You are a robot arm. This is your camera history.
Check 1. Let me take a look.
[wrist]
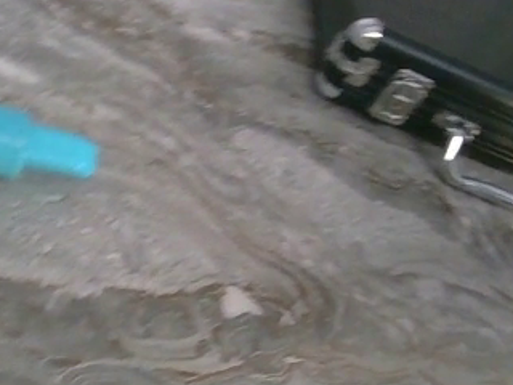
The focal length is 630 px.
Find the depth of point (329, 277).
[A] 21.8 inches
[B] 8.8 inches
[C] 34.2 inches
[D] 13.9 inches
[D]
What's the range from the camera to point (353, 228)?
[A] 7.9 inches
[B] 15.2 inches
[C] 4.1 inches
[B]
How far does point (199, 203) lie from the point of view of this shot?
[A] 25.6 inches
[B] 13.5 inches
[B]
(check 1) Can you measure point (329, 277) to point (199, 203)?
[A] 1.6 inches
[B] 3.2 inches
[B]
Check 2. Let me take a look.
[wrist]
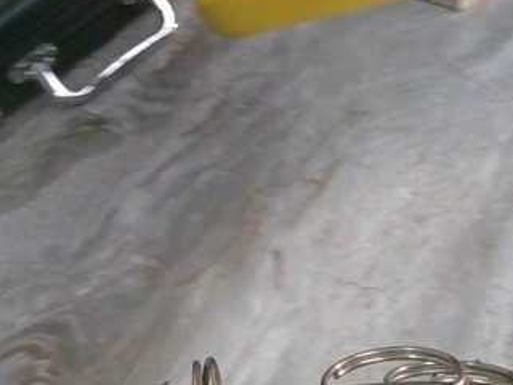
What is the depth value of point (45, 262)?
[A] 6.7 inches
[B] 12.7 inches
[B]
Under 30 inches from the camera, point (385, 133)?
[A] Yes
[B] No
[A]
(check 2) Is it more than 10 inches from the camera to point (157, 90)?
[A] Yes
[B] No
[A]
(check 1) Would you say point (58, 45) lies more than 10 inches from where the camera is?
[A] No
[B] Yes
[B]
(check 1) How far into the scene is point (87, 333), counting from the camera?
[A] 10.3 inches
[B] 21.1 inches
[A]
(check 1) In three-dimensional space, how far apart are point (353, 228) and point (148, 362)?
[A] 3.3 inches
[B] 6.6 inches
[B]
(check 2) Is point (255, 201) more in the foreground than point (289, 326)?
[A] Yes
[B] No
[B]
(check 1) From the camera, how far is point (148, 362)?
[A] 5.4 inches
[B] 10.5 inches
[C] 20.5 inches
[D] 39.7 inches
[B]
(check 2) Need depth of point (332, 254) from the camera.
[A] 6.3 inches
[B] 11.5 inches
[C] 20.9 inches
[B]
